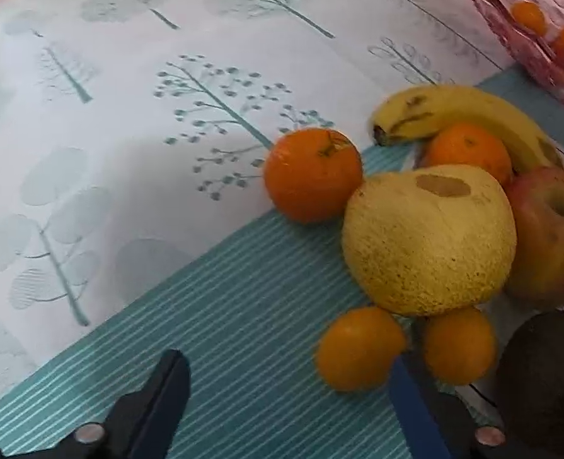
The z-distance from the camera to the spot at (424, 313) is 13 cm.
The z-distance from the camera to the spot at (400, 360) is 11 cm.
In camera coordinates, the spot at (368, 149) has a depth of 21 cm.
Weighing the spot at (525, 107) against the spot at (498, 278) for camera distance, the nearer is the spot at (498, 278).
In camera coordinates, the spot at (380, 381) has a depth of 14 cm.
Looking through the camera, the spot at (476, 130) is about 18 cm away.
